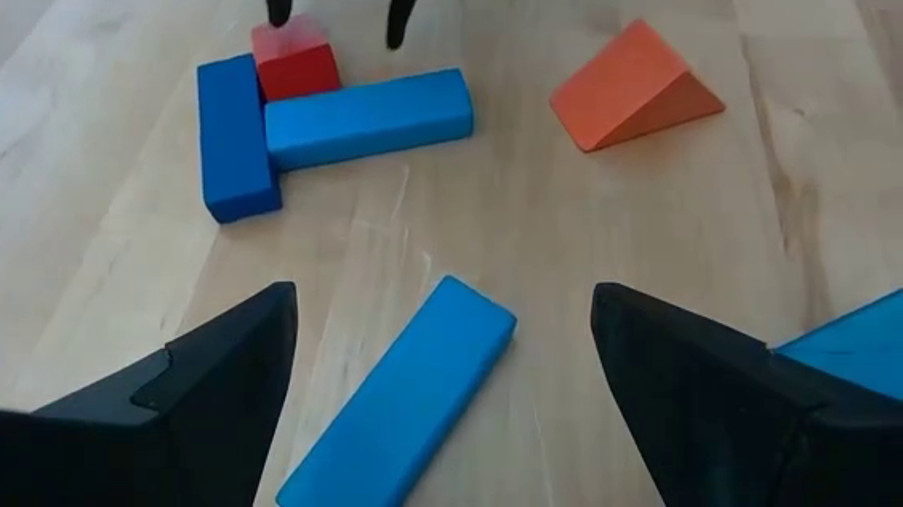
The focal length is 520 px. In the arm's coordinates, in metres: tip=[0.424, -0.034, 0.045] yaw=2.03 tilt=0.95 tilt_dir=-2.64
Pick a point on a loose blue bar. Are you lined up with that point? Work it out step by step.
Loose blue bar: pixel (399, 395)
Spot straight below the gripper: (440, 371)
Error right in the picture ≈ -0.011 m
Error up in the picture ≈ -0.006 m
Picture right, in the arm's axes = (cos(yaw), sin(yaw)) = (cos(2.03), sin(2.03)) = (-0.443, 0.896)
Picture up, in the arm's axes = (-sin(yaw), cos(yaw)) = (-0.896, -0.443)
Move = error right × picture right + error up × picture up = -0.011 × (-0.443, 0.896) + (-0.006) × (-0.896, -0.443) = (0.010, -0.007) m
Target = tip + move = (0.424, -0.034) + (0.010, -0.007) = (0.434, -0.041) m
Distance to move = √(0.010² + (-0.007)²) = 0.012 m
Lined up (within 0.02 m)? 0.012 < 0.02, so yes
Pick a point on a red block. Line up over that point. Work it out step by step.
Red block: pixel (298, 67)
Spot straight below the gripper: (440, 371)
Error right in the picture ≈ -0.049 m
Error up in the picture ≈ 0.116 m
Picture right, in the arm's axes = (cos(yaw), sin(yaw)) = (cos(2.03), sin(2.03)) = (-0.443, 0.896)
Picture up, in the arm's axes = (-sin(yaw), cos(yaw)) = (-0.896, -0.443)
Move = error right × picture right + error up × picture up = -0.049 × (-0.443, 0.896) + 0.116 × (-0.896, -0.443) = (-0.082, -0.095) m
Target = tip + move = (0.424, -0.034) + (-0.082, -0.095) = (0.342, -0.129) m
Distance to move = √((-0.082)² + (-0.095)²) = 0.125 m
Lined up already (within 0.02 m)? 0.125 ≥ 0.02, so no
